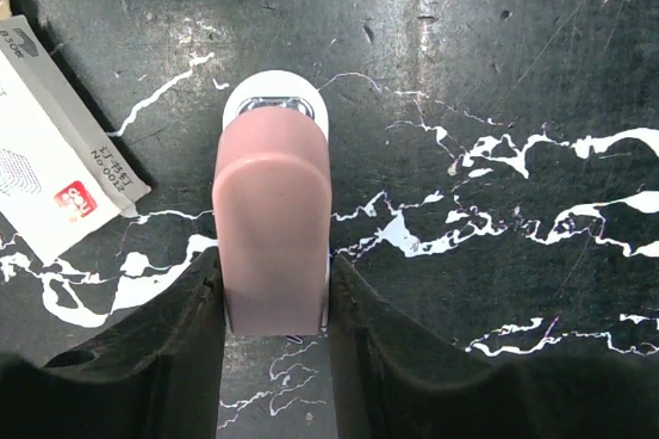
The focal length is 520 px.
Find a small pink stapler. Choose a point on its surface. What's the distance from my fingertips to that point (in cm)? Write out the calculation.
Where the fingertips would meet: at (276, 260), depth ≈ 14.9 cm
Small pink stapler: at (271, 175), depth ≈ 8.7 cm
Ahead = object depth - fingertip depth = 8.7 - 14.9 = -6.2 cm
Right of the fingertips ≈ 0.0 cm
Down from the fingertips ≈ -2.2 cm
Distance = √(ahead² + right² + down²) = √((-6.2)² + 0.0² + (-2.2)²) = 6.6 cm
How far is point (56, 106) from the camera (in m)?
0.124
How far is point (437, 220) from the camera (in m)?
0.148
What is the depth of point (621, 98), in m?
0.140
